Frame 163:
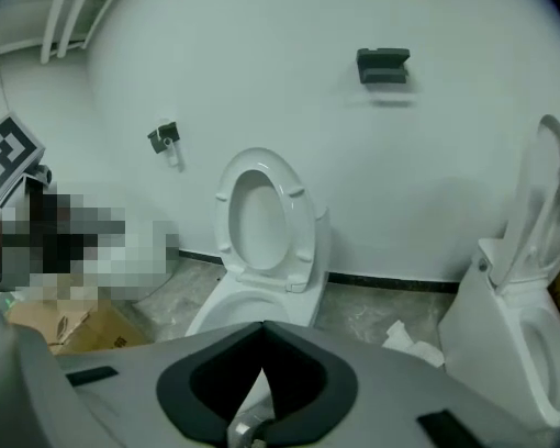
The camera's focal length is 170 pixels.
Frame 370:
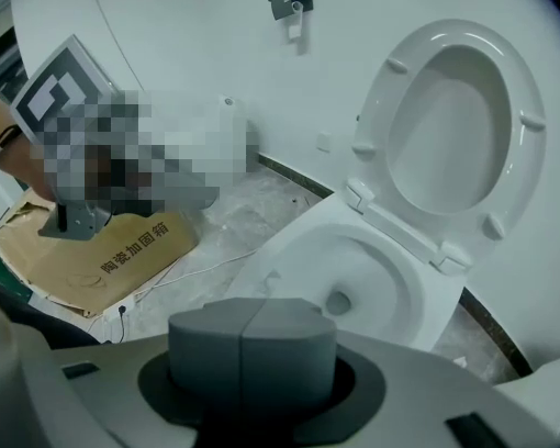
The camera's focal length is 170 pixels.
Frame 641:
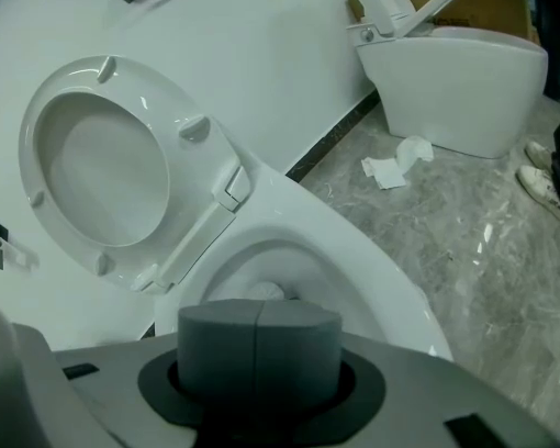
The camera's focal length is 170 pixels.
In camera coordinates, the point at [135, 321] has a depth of 66.5 cm.
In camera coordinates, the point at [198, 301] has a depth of 25.9 cm.
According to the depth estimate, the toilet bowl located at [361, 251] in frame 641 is 13.8 cm from the camera.
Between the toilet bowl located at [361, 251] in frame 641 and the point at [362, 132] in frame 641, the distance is 88.2 cm.
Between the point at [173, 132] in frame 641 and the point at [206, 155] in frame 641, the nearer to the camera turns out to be the point at [173, 132] in frame 641.
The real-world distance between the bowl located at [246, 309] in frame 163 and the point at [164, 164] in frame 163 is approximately 107.1 cm.
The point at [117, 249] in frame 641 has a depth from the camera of 20.0 cm.
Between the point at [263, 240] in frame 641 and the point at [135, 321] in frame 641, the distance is 105.8 cm.
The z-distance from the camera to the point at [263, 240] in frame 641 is 25.5 cm.
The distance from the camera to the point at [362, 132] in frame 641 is 76.9 cm.
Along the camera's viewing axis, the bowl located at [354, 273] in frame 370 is 43.4 cm out.
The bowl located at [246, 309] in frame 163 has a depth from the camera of 59.9 cm.
